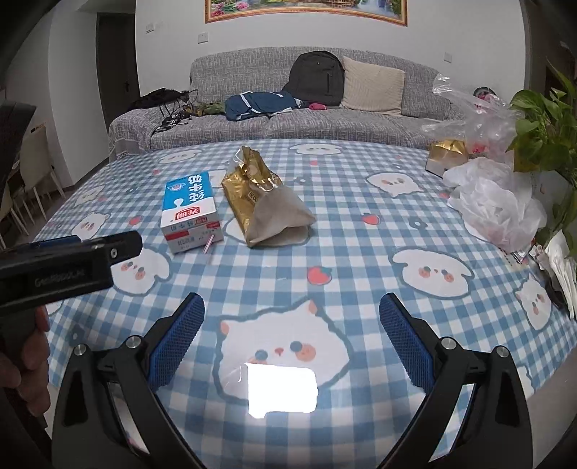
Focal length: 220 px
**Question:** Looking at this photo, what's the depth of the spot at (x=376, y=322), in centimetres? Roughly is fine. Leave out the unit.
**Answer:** 17

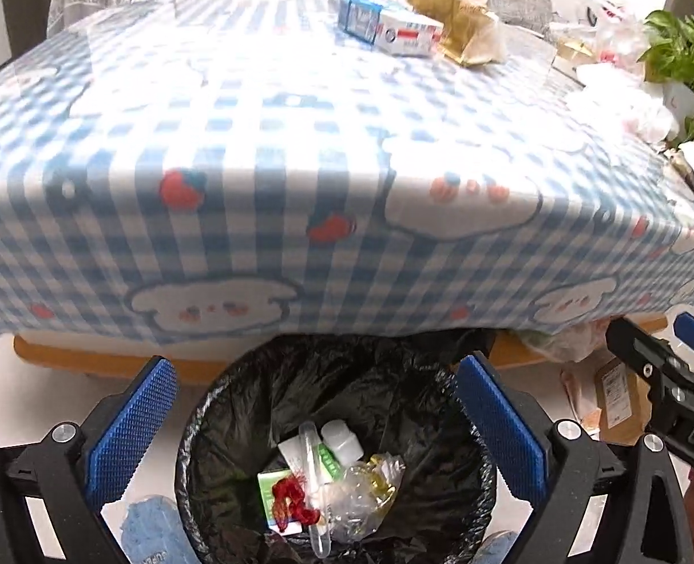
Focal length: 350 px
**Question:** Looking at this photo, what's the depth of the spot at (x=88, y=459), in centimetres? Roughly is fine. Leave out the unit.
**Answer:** 5

